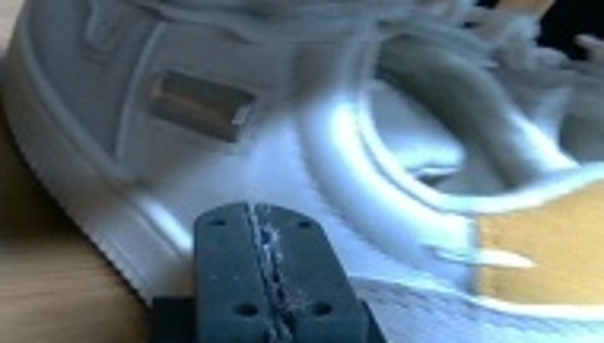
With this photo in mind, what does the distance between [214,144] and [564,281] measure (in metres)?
0.064

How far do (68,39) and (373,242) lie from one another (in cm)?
8.1

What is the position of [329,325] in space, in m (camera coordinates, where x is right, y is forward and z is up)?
(0.003, 0.079, -0.018)

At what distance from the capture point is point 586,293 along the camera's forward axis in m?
0.125

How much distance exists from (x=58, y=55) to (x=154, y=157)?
43 mm

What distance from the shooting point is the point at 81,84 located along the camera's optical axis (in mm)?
142

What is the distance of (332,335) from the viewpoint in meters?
0.079

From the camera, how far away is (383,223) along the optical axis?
0.339ft

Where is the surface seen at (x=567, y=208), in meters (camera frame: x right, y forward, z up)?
(0.043, 0.122, -0.006)

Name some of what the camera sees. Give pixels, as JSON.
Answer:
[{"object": "white shoes", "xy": [408, 147]}]

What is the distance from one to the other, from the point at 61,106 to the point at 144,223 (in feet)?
0.130

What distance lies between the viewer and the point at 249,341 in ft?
0.259

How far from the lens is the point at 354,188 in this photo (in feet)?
0.339

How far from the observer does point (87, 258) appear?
0.460 feet

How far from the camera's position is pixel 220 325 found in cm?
8.0
